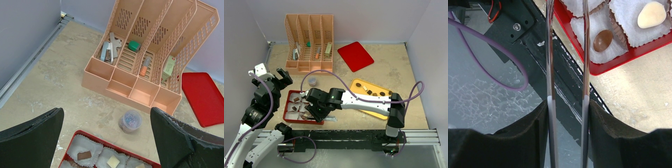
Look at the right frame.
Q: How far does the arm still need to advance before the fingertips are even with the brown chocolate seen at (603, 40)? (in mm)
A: About 116 mm.
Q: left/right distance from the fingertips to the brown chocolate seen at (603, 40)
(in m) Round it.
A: 0.05 m to the right, more or less.
